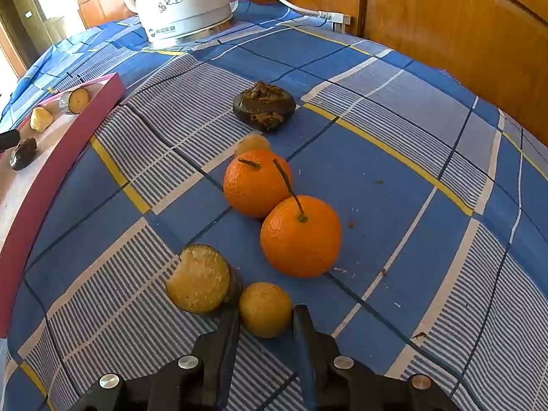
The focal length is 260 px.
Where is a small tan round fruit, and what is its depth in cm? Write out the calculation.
Pixel: (264, 303)
Edge pixels: (265, 282), (265, 337)
Size in the image = 337 - 282 = 55 px
Actual size ~ 2.6 cm
Distance = focal length * actual size / size in the image = 260 * 2.6 / 55 = 12.3 cm
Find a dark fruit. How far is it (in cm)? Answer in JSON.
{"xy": [264, 107], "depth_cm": 17.6}
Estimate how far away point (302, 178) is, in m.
0.171
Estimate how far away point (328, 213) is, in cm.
12.4
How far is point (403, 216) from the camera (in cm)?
15.3
